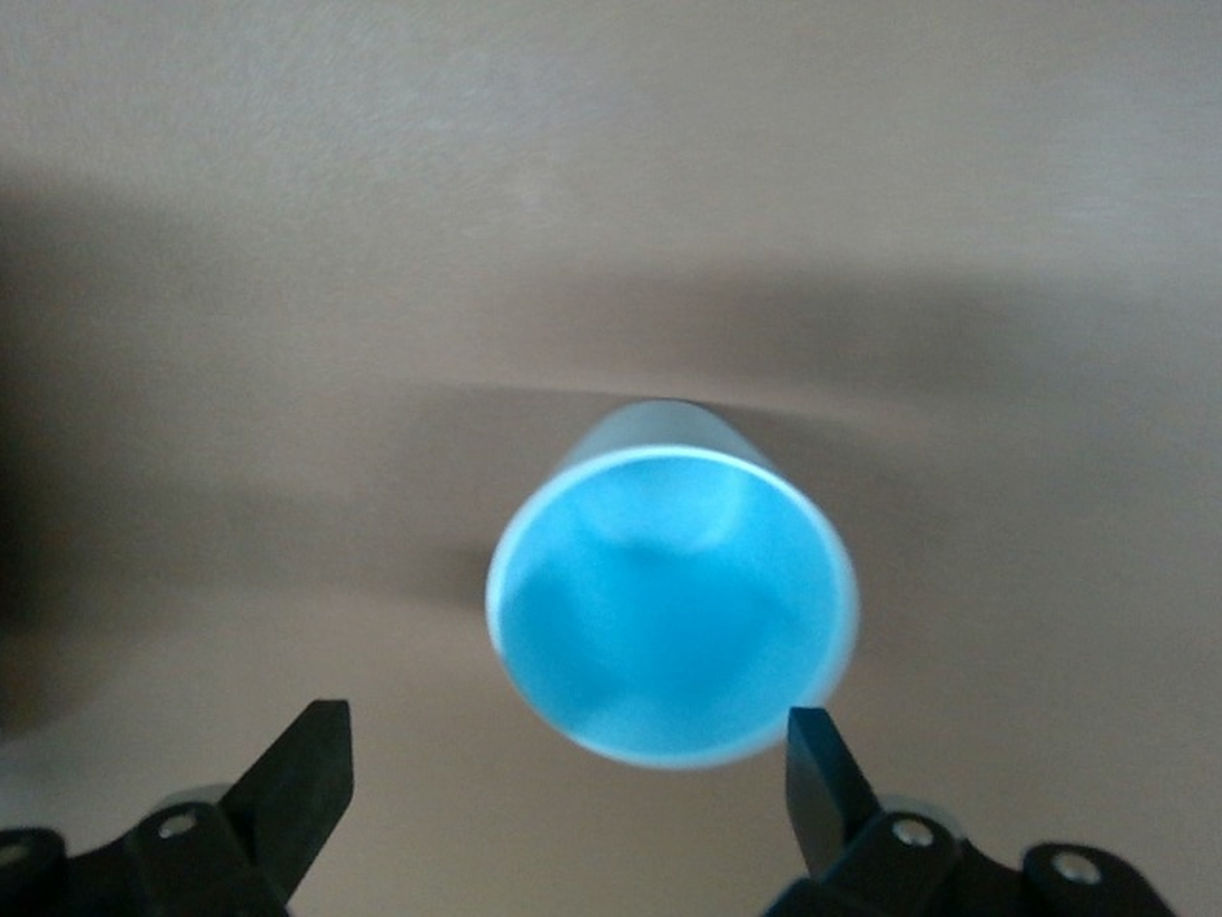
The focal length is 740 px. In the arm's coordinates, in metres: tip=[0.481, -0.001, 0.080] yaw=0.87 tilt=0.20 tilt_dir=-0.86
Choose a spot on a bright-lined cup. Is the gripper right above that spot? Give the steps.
Bright-lined cup: pixel (673, 591)
Spot straight below the gripper: (575, 712)
Offset right in the image ≈ 0.025 m
Offset up in the image ≈ 0.004 m
Image right, in the arm's axes = (cos(yaw), sin(yaw)) = (cos(0.87), sin(0.87)) = (0.645, 0.764)
Image up, in the arm's axes = (-sin(yaw), cos(yaw)) = (-0.764, 0.645)
Move = offset right × image right + offset up × image up = 0.025 × (0.645, 0.764) + 0.004 × (-0.764, 0.645) = (0.013, 0.022) m
New position = tip + move = (0.481, -0.001) + (0.013, 0.022) = (0.494, 0.021) m
Distance to move = √(0.013² + 0.022²) = 0.026 m
Lined up (within 0.02 m)? 0.026 ≥ 0.02, so no
